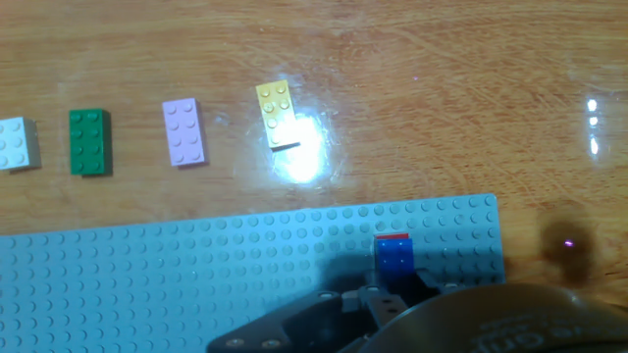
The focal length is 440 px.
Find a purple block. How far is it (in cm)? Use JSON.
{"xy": [183, 126], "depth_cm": 21.9}
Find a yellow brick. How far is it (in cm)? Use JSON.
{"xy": [273, 92], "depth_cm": 22.2}
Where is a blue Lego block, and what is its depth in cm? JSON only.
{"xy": [395, 254], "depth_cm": 18.9}
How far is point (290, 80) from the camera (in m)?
0.230
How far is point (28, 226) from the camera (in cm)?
22.4
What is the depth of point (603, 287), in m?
0.227
